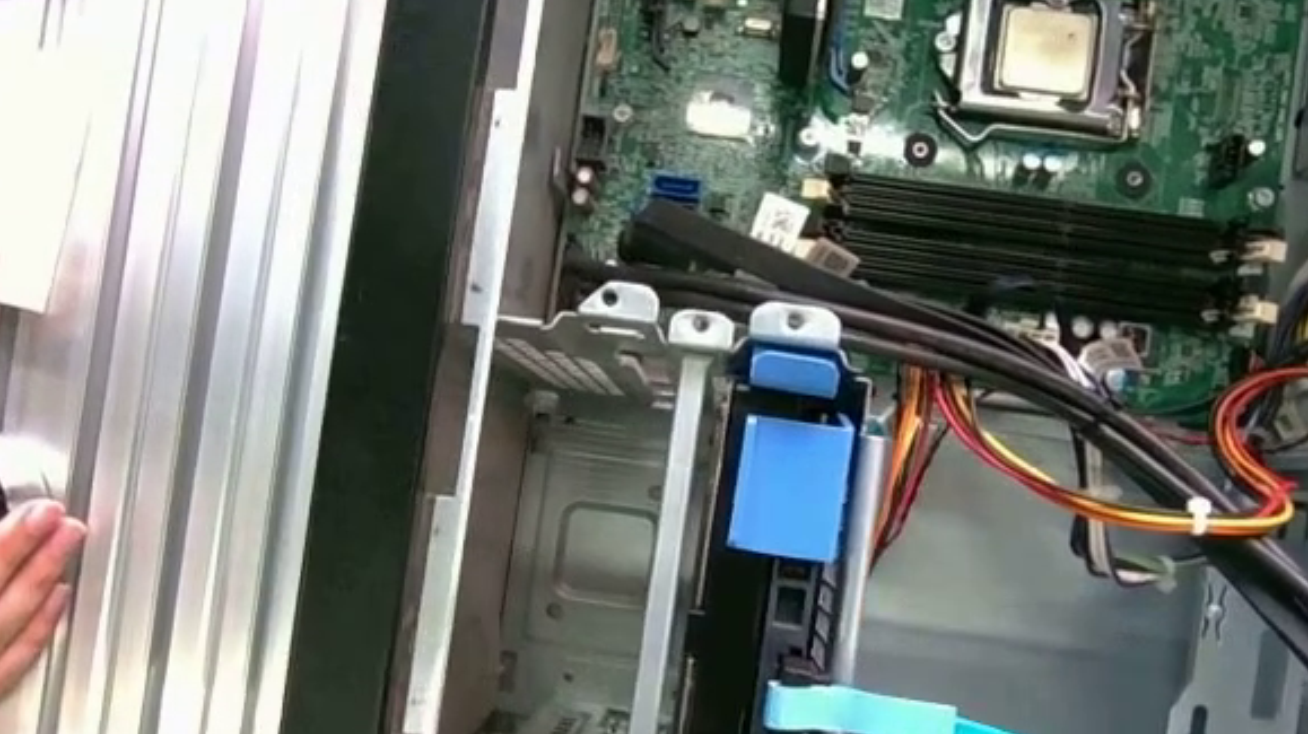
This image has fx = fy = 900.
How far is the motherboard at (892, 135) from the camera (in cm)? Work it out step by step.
Real size ≈ 24.6 cm
Edges: (582, 102), (1283, 177)
Size in the image = √((1283 − 582)² + (177 − 102)²) = 705 px
Depth = focal length × real size ÷ size in the image = 900 × 24.6 ÷ 705 = 31.4 cm
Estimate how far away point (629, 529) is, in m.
0.33
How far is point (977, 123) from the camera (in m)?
0.31
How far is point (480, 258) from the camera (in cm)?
16.4
